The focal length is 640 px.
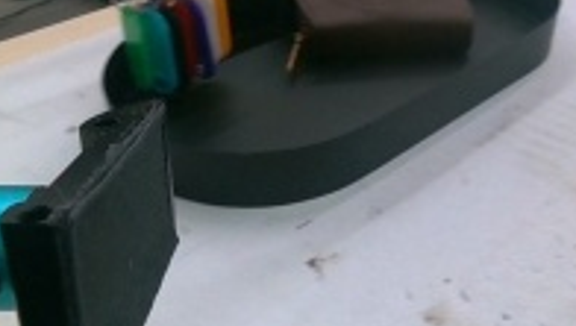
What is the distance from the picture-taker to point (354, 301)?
23.9 centimetres

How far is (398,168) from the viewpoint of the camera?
0.984 ft

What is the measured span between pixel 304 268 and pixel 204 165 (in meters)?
0.060

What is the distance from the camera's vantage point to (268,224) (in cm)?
27.5

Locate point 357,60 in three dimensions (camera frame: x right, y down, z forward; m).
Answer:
(0.042, -0.063, 0.384)

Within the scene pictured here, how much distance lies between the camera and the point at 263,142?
1.048 ft

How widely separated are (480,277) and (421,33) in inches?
7.04

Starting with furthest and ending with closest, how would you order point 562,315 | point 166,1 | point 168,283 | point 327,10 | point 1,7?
1. point 1,7
2. point 327,10
3. point 166,1
4. point 168,283
5. point 562,315

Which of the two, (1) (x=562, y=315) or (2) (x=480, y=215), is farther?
(2) (x=480, y=215)

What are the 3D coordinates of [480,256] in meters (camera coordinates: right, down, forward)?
(0.078, 0.038, 0.254)

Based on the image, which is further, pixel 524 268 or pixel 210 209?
pixel 210 209

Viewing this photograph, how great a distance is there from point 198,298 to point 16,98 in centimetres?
18.7

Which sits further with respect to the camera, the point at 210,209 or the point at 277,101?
the point at 277,101

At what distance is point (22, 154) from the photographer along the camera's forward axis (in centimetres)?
32.0

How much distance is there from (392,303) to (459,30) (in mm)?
203

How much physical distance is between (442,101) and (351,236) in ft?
0.300

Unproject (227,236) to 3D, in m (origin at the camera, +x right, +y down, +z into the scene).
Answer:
(-0.025, 0.030, 0.269)

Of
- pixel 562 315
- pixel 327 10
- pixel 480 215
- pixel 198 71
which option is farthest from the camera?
pixel 327 10

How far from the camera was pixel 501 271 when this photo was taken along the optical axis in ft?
0.811

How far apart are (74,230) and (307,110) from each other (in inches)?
10.75

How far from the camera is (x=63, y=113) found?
0.348 metres

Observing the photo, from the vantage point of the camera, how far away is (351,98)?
35.1 cm

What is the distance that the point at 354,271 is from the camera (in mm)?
251
